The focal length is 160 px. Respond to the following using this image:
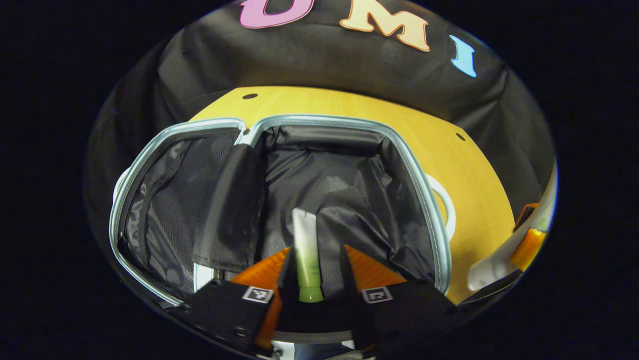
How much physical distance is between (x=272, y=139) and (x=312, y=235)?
0.563 ft

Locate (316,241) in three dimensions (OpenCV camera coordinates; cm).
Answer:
(-0.3, 7.5, 16.9)

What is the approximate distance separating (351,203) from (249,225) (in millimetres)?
133

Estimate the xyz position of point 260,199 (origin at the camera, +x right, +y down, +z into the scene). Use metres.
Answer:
(-0.069, 0.022, 0.178)

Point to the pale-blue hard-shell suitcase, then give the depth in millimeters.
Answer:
(435, 235), 130 millimeters

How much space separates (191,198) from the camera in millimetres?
149

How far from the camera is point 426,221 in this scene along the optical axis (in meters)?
0.15

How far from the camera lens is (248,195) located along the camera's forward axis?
0.16m

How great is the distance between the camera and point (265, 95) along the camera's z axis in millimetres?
445

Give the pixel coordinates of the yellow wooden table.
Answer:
(469, 165)

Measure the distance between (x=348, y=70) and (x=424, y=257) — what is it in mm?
617

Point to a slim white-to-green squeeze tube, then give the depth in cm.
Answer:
(305,255), 14.8 cm

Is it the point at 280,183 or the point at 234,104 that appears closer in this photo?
the point at 280,183

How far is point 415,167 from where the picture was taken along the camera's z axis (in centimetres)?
18.5

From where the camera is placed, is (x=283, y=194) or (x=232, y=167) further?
(x=283, y=194)

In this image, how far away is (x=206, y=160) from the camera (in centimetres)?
19.0

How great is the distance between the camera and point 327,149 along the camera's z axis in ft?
0.86

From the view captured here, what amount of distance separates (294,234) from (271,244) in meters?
0.03

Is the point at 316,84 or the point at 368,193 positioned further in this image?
the point at 316,84

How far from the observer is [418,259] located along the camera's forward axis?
0.14 m
